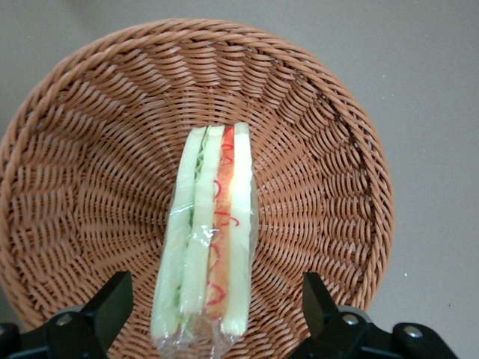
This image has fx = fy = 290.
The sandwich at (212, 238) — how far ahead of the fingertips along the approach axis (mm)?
6 mm
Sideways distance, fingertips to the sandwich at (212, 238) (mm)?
left by 4 mm
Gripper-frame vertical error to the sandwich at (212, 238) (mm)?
up by 20 mm
